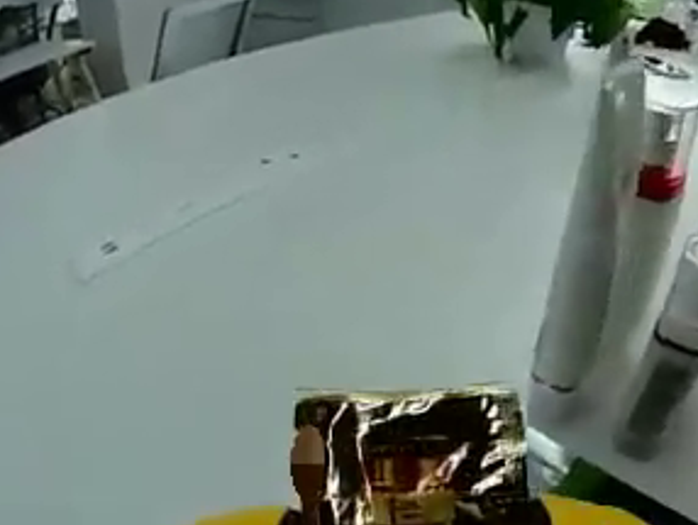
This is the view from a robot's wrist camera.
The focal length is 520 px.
How far does the surface at x=133, y=506 sit from the surface at x=50, y=103? Don't use digits.
Answer: three hundred fifty-seven centimetres
Distance from camera to the surface at x=352, y=123 minus distance to the surface at x=455, y=350: what is it? Don't use digits.
Answer: thirty-five centimetres
Find the depth of the surface at x=133, y=506. Don't use digits.
Answer: twenty-three centimetres
closest to cam between the surface at x=269, y=150 and the surface at x=262, y=291?
Answer: the surface at x=262, y=291
What is the depth value of the surface at x=381, y=264? Don't use digits.
Answer: forty centimetres
Let me know the depth of the surface at x=50, y=103. Don't use digits.
Answer: two hundred ninety-eight centimetres
In the actual world, the surface at x=455, y=350 is how far from the surface at x=381, y=264? Don't use digits.
Answer: eleven centimetres
